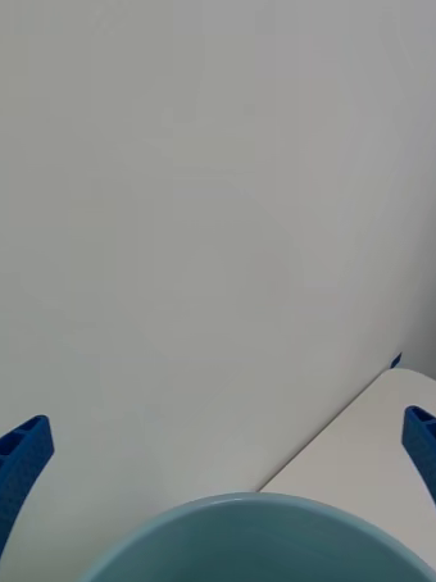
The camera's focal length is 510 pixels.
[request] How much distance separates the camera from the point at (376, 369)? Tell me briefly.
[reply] About 61.5 centimeters from the camera.
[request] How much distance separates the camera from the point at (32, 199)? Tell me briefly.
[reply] About 20.0 centimeters from the camera.
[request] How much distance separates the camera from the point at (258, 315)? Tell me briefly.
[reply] About 36.0 centimeters from the camera.
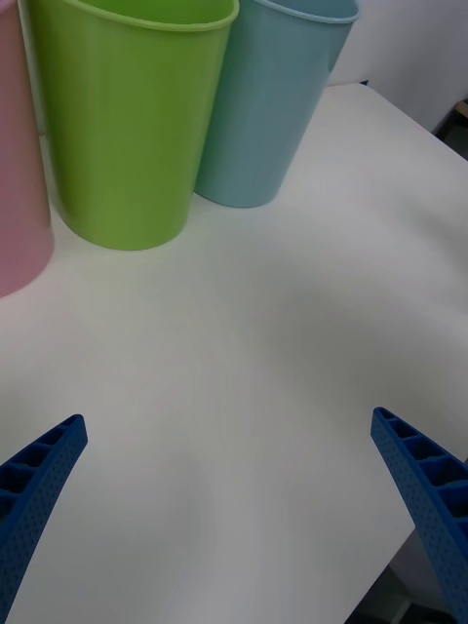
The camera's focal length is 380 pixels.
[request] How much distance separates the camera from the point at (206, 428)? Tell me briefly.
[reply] About 32.1 centimeters from the camera.
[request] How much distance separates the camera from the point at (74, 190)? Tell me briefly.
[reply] About 36.9 centimeters from the camera.
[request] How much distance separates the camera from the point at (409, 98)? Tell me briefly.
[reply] About 100.7 centimeters from the camera.
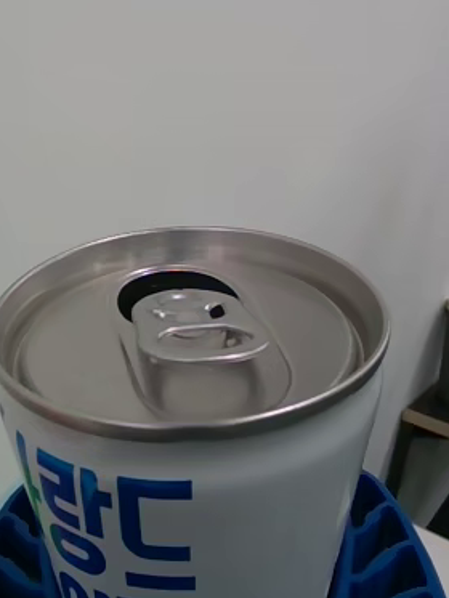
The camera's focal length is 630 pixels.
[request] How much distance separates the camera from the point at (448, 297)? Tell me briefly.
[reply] About 147.8 centimeters from the camera.
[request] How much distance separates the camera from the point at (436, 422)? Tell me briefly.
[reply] About 142.2 centimeters from the camera.
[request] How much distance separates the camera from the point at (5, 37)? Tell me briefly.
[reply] About 38.0 centimeters from the camera.
